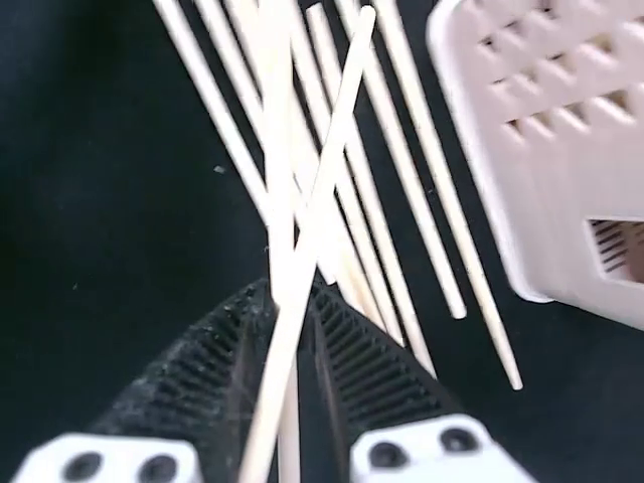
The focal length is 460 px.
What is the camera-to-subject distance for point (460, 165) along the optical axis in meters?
0.20

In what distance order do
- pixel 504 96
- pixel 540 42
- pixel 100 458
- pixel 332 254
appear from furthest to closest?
pixel 332 254 → pixel 504 96 → pixel 540 42 → pixel 100 458

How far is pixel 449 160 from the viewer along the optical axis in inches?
7.88

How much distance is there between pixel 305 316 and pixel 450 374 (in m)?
0.11

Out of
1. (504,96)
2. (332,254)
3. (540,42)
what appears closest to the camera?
(540,42)

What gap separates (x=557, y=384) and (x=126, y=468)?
0.21 meters

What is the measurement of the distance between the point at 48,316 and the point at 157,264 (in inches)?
1.79

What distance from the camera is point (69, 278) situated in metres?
0.18

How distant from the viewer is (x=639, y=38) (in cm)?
10.9

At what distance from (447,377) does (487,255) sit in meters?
0.06

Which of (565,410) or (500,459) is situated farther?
(565,410)

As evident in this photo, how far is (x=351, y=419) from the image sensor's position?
86 mm

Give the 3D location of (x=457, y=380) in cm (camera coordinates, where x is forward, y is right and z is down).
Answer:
(20.8, 6.4, 6.6)

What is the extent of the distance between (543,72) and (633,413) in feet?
0.60

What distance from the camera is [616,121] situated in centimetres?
12.5

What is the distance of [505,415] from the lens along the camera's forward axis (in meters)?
0.21

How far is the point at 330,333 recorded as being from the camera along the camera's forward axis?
0.11 meters

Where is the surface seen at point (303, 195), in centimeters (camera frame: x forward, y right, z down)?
(19.0, -0.5, -1.6)

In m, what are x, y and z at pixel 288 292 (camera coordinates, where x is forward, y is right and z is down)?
(0.126, -0.008, 0.016)

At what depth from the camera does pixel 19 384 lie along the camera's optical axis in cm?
17.9

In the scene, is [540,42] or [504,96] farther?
[504,96]

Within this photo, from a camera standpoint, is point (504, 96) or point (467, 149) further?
point (467, 149)

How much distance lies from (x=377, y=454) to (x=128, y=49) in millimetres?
169
